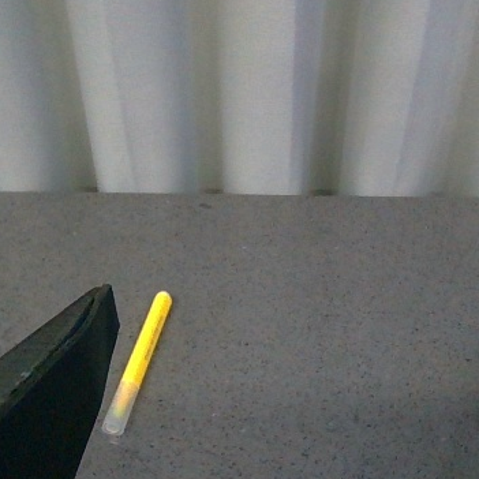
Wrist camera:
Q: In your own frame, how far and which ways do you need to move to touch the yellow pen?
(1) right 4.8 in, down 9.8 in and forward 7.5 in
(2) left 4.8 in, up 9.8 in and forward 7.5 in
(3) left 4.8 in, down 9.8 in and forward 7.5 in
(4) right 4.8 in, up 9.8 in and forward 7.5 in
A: 3
